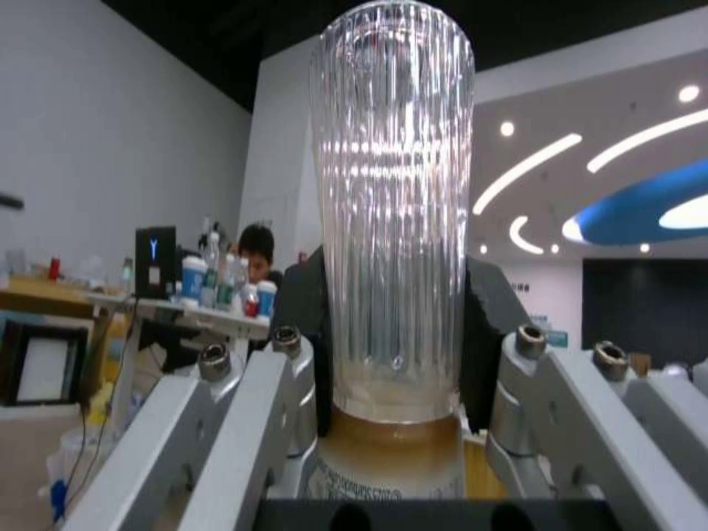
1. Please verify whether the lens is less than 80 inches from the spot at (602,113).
No
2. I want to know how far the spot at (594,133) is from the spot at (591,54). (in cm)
82.4
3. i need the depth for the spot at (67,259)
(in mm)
3530
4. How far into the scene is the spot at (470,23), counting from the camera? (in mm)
3631
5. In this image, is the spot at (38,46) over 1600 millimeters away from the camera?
Yes
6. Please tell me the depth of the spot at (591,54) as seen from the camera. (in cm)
324.1
